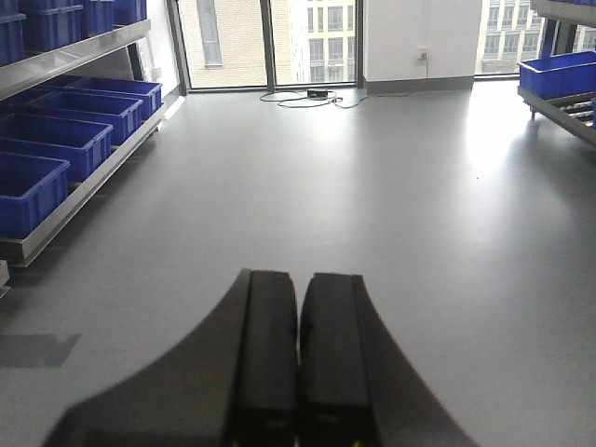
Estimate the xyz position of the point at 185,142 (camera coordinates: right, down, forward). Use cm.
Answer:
(-67.0, -38.4, 297.1)

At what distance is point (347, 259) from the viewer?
1729 millimetres

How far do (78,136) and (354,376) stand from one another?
2301mm

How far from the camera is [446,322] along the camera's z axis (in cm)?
140.7

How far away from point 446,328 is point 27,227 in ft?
4.60

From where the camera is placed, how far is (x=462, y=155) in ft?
8.26

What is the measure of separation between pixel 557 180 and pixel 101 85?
2.53m

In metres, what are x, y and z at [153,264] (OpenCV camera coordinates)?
(-0.523, 0.240, 1.768)

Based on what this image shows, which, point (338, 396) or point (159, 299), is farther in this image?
point (159, 299)

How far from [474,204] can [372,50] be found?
5.975ft

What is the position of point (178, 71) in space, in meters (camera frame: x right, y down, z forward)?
(-0.897, -1.058, 3.722)

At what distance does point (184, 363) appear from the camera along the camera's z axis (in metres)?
0.09

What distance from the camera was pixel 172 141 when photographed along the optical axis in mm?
3018

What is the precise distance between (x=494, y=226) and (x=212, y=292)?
1.15 m

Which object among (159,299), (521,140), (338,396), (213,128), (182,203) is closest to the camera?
(338,396)

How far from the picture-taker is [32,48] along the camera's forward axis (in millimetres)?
1813

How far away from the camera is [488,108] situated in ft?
10.48

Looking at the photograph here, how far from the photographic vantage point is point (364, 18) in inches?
137.13

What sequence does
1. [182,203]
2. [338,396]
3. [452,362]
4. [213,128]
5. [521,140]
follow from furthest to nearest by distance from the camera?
[213,128] → [521,140] → [182,203] → [452,362] → [338,396]

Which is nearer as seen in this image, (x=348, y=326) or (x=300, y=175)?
(x=348, y=326)

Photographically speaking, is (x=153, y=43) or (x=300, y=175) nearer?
(x=300, y=175)

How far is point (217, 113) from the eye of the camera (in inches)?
137.16
